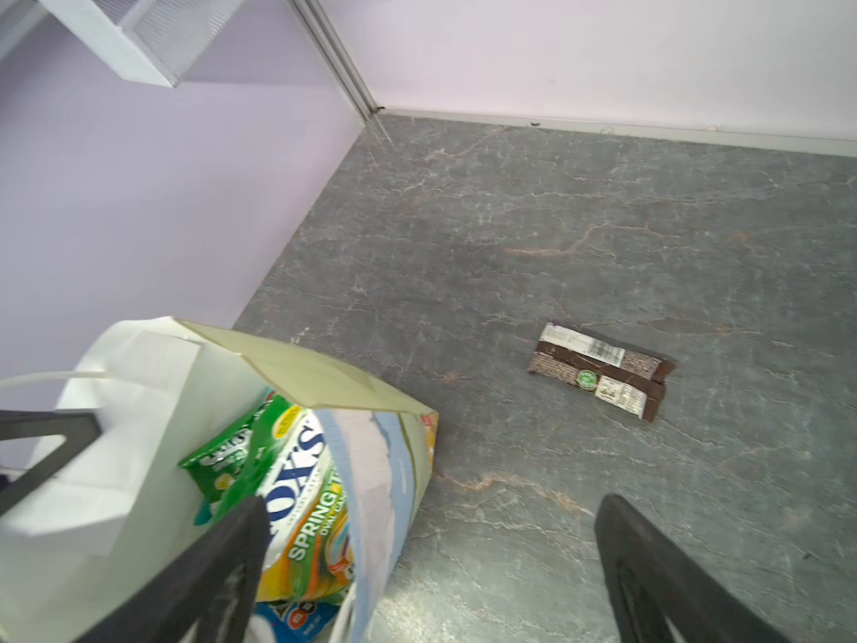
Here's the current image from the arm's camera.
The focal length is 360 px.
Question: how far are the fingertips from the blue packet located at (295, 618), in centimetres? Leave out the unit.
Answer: 25.8

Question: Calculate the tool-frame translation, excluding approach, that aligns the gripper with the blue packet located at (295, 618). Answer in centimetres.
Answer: 9.9 to the left; 22.4 down

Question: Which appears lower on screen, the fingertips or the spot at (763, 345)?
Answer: the fingertips

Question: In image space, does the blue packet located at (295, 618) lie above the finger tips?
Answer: no

